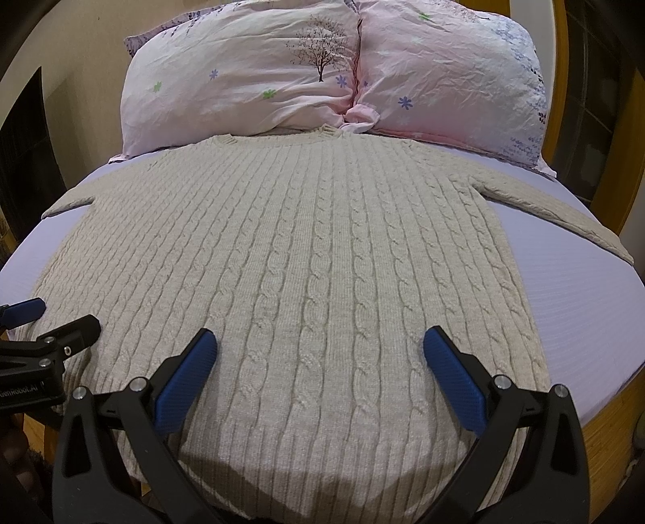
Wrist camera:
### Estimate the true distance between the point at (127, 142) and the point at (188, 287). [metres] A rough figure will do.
0.54

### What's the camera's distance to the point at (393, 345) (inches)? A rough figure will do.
5

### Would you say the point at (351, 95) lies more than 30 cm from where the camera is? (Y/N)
Y

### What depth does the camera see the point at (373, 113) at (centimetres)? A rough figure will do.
38

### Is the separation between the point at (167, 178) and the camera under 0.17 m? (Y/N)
N

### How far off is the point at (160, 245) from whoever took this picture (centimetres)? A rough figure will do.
17

